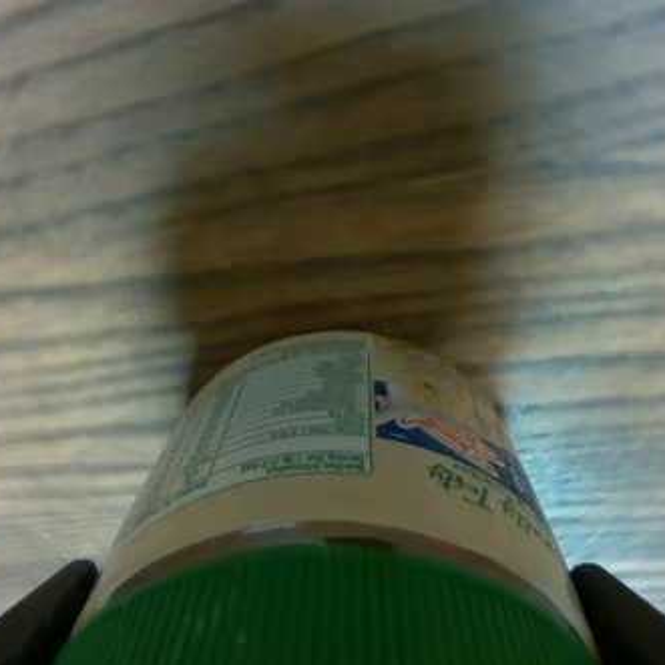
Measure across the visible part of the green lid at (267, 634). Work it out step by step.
Physical size ≈ 5.2 cm
Edge pixels: (77, 634), (573, 634)
Size in the image = 573 − 77 = 496 px
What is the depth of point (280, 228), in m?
0.113
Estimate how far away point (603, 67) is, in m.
0.099
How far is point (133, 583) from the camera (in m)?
0.068
